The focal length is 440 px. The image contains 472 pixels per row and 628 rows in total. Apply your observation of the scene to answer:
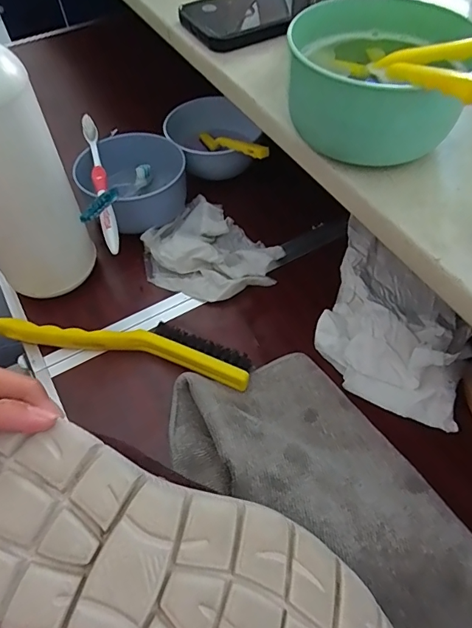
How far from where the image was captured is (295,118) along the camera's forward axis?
28.0 centimetres

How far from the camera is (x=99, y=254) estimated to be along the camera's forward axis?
0.436 metres

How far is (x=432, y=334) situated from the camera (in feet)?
1.140

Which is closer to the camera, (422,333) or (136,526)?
(136,526)

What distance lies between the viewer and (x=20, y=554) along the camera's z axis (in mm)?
200

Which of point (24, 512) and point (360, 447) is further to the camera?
point (360, 447)

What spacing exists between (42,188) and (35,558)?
24.1 cm

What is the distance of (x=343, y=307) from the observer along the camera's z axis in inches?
14.96

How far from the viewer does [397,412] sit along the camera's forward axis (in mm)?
342

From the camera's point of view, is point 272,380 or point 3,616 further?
point 272,380

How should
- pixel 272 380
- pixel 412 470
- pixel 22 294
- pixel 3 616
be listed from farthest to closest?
pixel 22 294, pixel 272 380, pixel 412 470, pixel 3 616

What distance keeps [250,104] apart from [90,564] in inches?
12.10

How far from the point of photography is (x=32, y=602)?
0.626 feet

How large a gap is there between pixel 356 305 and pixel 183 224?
0.191 m

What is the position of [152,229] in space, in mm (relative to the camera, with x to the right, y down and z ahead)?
(-83, -83, 431)

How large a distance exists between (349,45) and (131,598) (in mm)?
343

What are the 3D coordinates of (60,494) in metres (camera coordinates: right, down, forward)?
(-0.086, 0.088, 0.213)

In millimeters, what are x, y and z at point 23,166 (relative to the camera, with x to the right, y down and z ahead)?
(-145, -100, 297)

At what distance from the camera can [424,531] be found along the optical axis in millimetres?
275

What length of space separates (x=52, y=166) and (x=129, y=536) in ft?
0.806

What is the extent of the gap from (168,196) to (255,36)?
6.12 inches

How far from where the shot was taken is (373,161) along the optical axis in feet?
0.870

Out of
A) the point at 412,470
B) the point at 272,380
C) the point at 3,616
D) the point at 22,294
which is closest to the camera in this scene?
the point at 3,616
